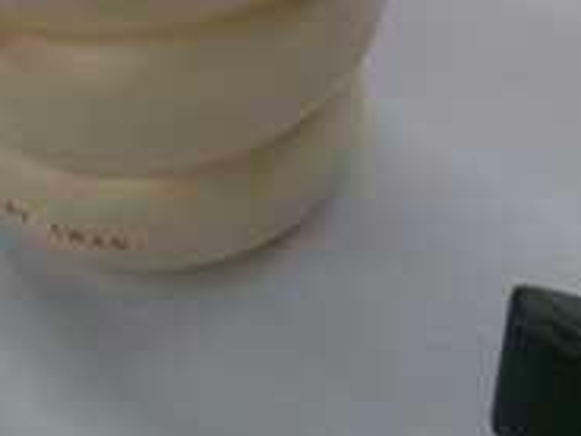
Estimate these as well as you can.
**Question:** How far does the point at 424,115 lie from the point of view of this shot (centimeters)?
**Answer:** Roughly 20.4 cm.

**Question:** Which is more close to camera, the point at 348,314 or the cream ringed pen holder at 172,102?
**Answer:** The cream ringed pen holder at 172,102.

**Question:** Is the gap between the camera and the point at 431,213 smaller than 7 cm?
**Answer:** No.

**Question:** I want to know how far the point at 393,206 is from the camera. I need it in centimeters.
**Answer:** Roughly 18.0 cm.

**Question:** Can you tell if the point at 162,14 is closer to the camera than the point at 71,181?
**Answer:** Yes.

